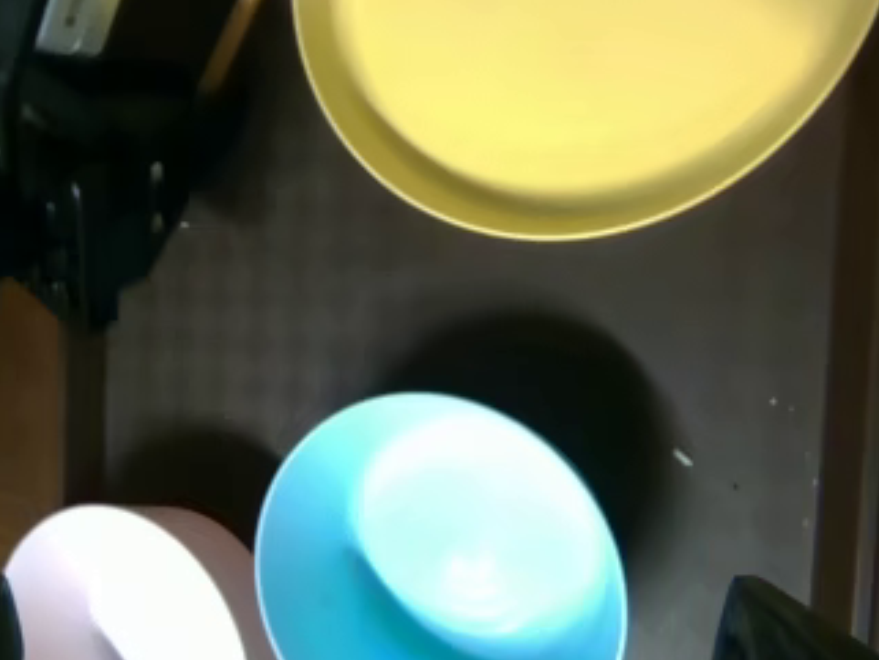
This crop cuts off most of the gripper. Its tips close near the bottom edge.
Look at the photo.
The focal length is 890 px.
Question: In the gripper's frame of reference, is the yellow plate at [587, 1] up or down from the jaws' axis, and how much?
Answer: Up 48 mm.

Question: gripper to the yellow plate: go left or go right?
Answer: Right.

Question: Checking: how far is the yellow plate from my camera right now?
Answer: 287 mm.

